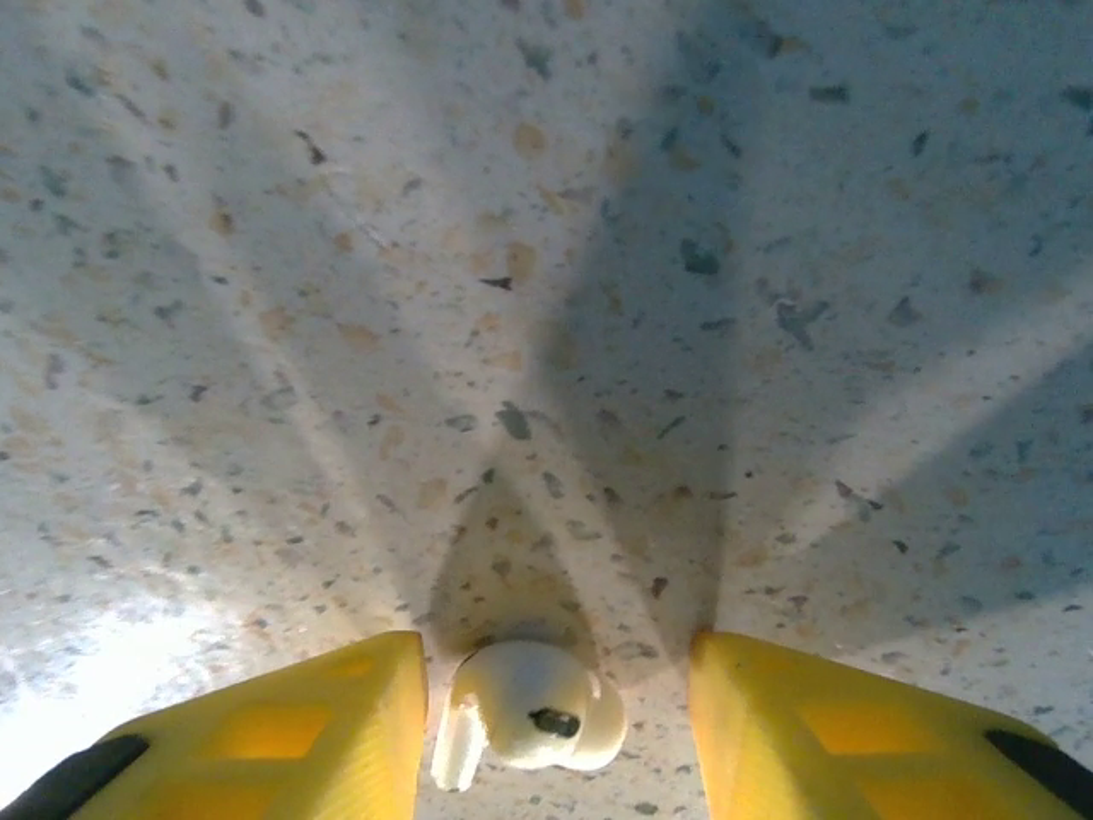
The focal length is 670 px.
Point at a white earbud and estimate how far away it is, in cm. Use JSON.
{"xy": [525, 701], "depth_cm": 8.5}
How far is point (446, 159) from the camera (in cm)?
6.3
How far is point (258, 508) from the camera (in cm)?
8.5
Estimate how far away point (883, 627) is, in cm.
8.6
